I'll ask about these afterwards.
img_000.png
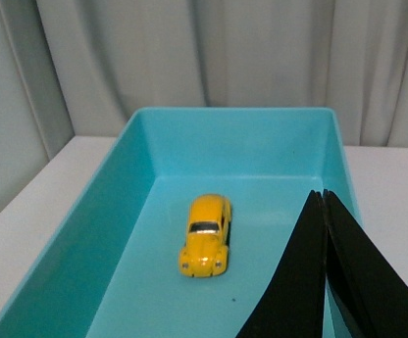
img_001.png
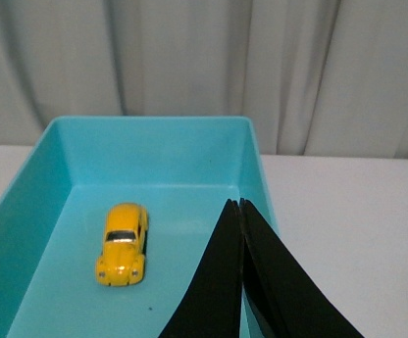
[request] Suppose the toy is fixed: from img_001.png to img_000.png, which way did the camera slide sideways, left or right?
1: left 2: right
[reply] 1
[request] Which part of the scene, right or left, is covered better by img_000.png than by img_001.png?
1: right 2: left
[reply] 2
